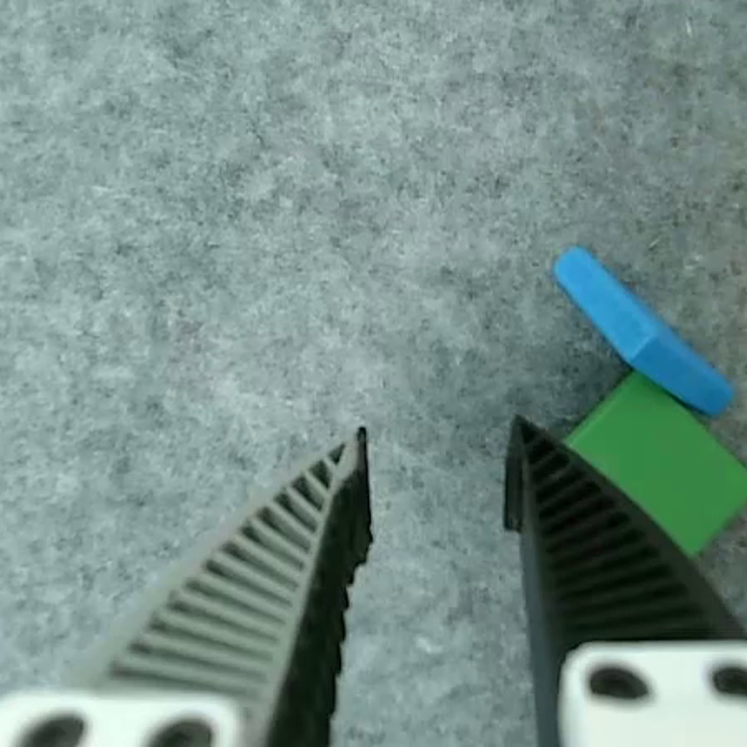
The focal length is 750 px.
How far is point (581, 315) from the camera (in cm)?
17.1
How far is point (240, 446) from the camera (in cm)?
16.7
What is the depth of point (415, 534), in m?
0.166
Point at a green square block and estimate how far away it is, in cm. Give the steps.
Pixel: (638, 438)
Opposite edges: (601, 403), (729, 520)
Apparent size = √((729 - 601)² + (520 - 403)²) = 173 px
Real size ≈ 3.6 cm
Distance from the camera = focal length · real size / apparent size = 750 · 3.6 / 173 = 15.6 cm
